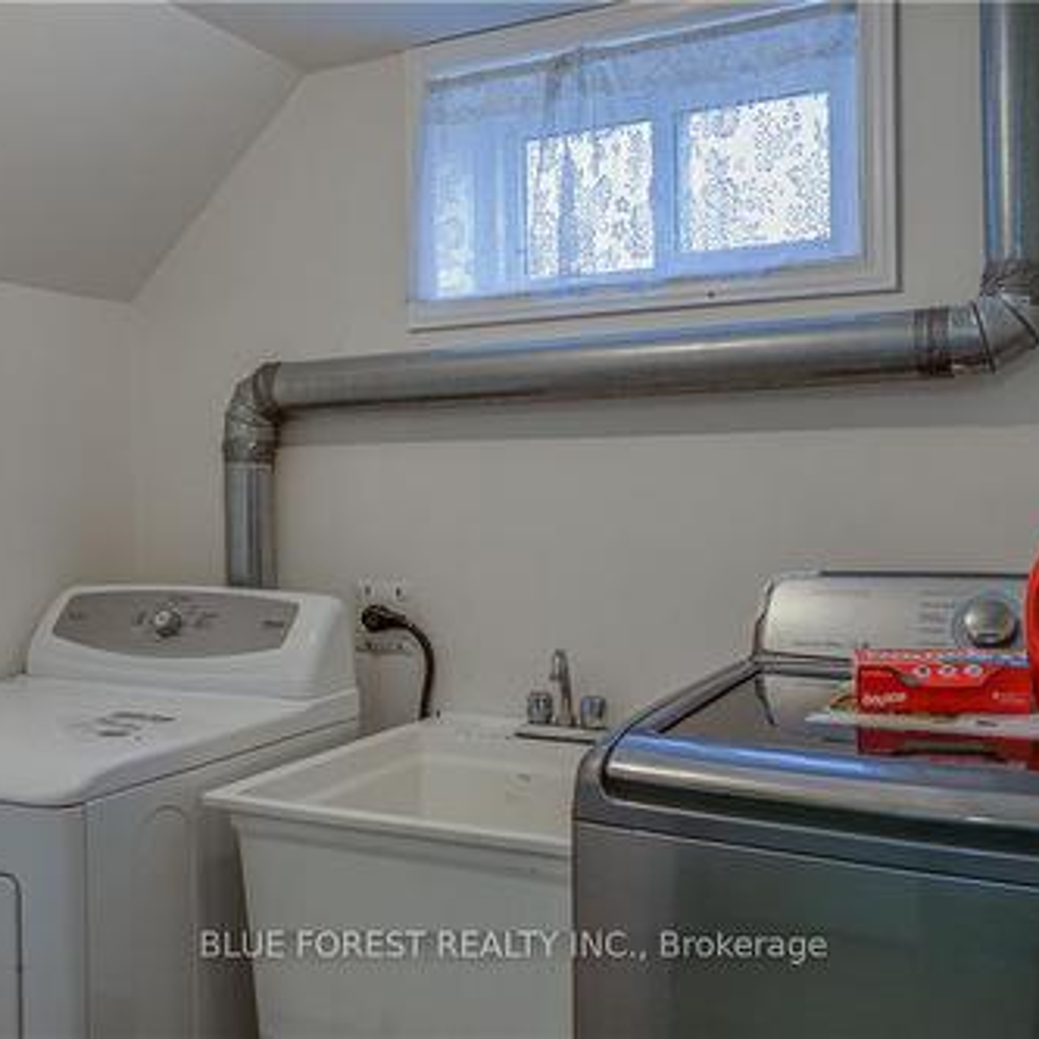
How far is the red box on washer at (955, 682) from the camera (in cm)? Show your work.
Edge pixels: (851, 681), (1033, 683)
Physical size ≈ 21.1 cm
Size in the image = sqrt((1033 - 851)^2 + (683 - 681)^2) = 182 px
Focal length ≈ 1100 px
Depth = focal length * physical size / size in the image = 1100 * 21.1 / 182 = 127.5 cm
